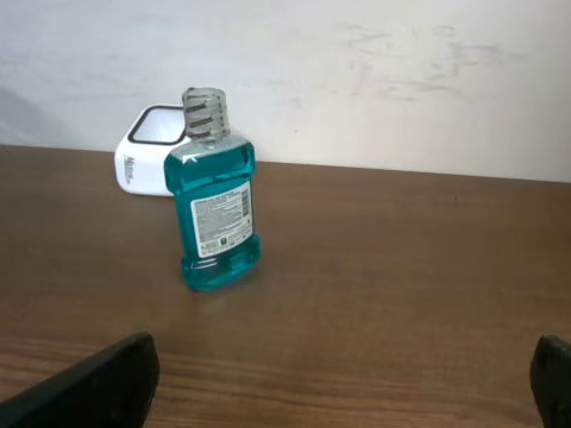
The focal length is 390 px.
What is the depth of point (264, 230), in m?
0.455
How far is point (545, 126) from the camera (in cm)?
60.3
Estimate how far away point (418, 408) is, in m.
0.266
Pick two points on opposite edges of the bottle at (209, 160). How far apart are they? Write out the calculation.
Actual size ≈ 17.4 cm
Opposite edges: (205, 88), (217, 288)
Apparent size = √((217 - 205)² + (288 - 88)²) = 200 px
